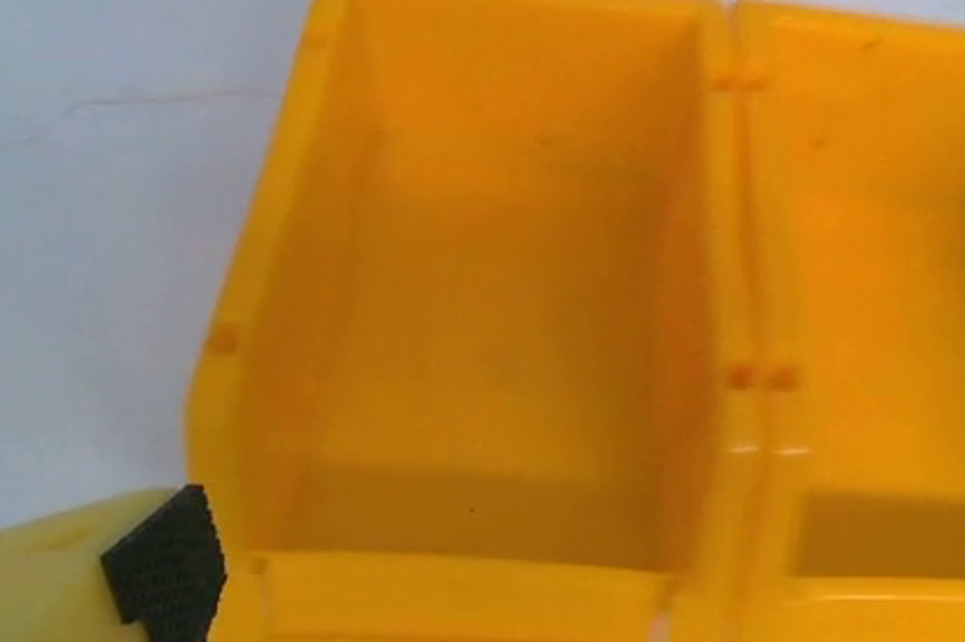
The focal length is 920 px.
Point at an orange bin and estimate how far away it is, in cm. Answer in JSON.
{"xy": [473, 423], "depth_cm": 26.8}
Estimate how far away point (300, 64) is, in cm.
24.1
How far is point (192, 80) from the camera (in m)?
0.329
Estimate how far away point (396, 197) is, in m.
0.308
